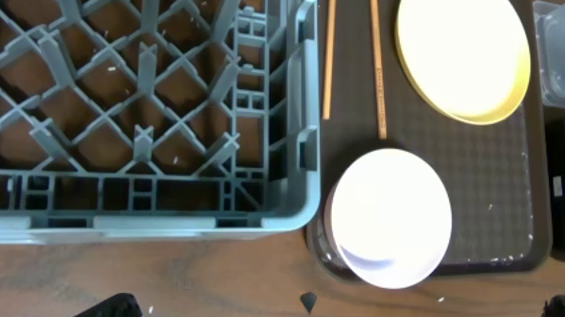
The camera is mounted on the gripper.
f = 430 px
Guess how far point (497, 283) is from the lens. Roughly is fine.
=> Around 44 cm.
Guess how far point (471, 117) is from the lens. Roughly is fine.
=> Around 46 cm.
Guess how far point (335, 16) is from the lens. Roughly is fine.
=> Around 43 cm.
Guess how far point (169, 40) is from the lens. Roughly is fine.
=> Around 37 cm.
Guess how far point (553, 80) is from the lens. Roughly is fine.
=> Around 51 cm.
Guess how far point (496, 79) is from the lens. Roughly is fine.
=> Around 48 cm.
